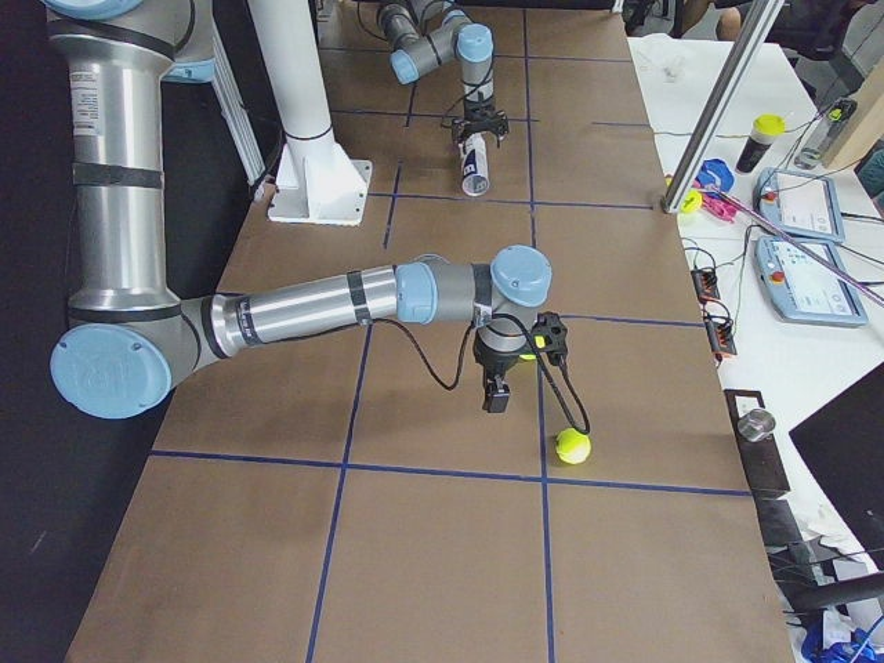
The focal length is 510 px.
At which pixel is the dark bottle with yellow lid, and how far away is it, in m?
(765, 127), 1.560 m
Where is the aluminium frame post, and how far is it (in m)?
(758, 21), 1.015 m
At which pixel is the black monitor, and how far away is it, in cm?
(843, 439), 88.1 cm
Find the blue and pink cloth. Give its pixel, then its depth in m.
(717, 173), 1.677 m
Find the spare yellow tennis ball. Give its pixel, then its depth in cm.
(691, 200), 155.1 cm
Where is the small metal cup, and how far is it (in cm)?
(754, 426), 107.4 cm
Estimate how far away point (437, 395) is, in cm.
110.9
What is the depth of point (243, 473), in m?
1.01
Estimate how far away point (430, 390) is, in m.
1.12
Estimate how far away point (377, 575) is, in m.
0.91
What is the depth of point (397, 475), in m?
1.01
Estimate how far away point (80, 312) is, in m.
0.56
